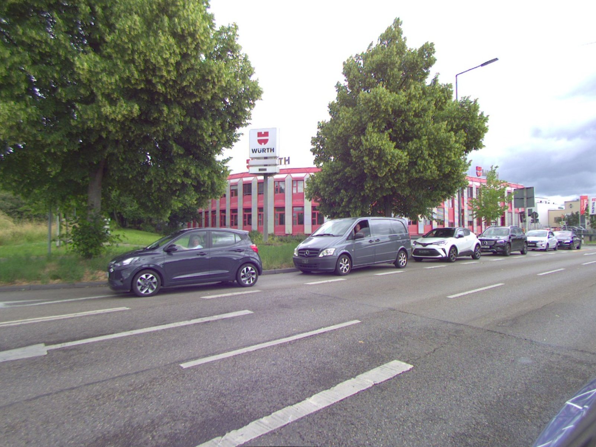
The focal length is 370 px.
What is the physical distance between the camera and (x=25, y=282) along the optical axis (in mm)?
9487

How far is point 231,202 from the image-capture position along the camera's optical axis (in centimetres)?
4420

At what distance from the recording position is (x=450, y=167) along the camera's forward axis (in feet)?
57.7

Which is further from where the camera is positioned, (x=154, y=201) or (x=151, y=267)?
(x=154, y=201)

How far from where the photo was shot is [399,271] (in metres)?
11.9

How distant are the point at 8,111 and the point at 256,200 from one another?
1327 inches

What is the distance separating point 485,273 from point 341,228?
4868 mm

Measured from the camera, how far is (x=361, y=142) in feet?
58.3

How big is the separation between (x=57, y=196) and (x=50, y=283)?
10.4ft

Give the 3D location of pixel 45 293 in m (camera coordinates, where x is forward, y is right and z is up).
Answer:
(8.41, -5.91, -1.57)

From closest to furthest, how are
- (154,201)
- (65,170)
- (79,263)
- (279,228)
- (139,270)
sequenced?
(139,270), (79,263), (65,170), (154,201), (279,228)

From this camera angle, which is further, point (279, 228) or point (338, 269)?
point (279, 228)

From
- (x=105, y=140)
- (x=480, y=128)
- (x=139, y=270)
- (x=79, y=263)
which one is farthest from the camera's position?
(x=480, y=128)

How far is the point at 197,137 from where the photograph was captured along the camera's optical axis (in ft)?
35.9

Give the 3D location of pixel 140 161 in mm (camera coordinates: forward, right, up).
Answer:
(11143, -4836, 1828)

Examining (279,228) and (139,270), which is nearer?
(139,270)

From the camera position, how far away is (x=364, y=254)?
40.1ft

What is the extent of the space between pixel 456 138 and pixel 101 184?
15.6 m

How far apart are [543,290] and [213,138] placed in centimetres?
949

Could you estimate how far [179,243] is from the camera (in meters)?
8.68

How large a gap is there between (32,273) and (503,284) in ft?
40.2

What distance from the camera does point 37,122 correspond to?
9537 millimetres

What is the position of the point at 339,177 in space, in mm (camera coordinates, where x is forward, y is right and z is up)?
(19177, 2117, 2293)
